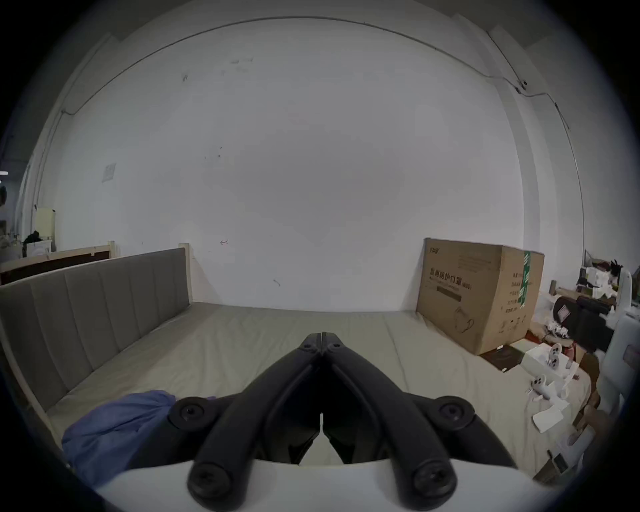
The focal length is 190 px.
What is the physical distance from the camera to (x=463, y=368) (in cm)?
50.8

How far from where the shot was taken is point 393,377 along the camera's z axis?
524mm

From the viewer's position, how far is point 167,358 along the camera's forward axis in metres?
0.473

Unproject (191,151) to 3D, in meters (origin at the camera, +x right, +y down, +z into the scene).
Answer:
(-0.846, -0.694, 0.933)

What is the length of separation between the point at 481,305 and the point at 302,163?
3.830 feet

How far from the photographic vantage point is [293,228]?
3.445 ft

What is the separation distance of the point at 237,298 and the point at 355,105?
4.742ft

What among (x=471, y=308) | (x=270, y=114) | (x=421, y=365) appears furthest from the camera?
(x=270, y=114)

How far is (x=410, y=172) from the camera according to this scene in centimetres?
105.0

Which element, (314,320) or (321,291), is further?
(321,291)

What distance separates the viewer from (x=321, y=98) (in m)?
0.951

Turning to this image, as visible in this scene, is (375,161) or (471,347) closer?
(471,347)

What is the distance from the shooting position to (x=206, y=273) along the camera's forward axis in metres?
1.042

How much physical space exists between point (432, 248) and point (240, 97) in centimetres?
161.6

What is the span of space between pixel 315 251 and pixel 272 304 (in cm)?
41.0

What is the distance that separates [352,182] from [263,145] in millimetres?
577

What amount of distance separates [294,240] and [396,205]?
65.2 centimetres

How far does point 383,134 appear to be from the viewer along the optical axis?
1007mm

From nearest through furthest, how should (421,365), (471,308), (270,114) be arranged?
(421,365) < (471,308) < (270,114)

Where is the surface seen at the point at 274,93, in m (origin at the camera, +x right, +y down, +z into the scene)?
(-0.304, -1.079, 0.924)

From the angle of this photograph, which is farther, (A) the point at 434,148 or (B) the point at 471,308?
(A) the point at 434,148

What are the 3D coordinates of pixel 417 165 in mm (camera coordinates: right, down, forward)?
(634, -598, 1045)

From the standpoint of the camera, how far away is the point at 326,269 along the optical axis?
3.583ft
